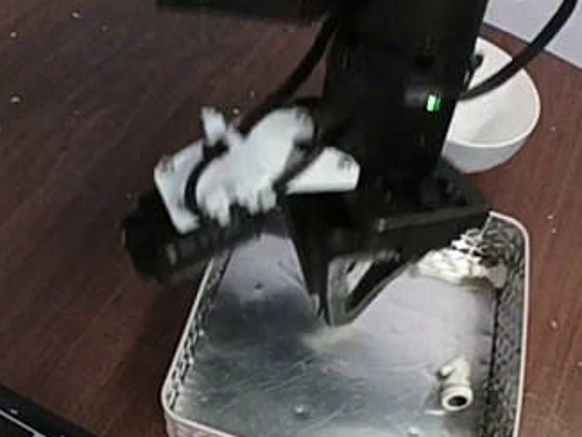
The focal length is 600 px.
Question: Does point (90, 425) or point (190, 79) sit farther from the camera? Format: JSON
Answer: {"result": "point (190, 79)"}

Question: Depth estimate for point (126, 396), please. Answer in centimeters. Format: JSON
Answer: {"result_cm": 30.9}

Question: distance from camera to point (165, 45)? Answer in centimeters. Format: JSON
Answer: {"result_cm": 47.7}

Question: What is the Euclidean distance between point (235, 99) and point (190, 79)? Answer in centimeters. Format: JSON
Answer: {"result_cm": 4.1}

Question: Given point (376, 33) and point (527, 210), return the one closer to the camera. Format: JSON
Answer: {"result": "point (376, 33)"}

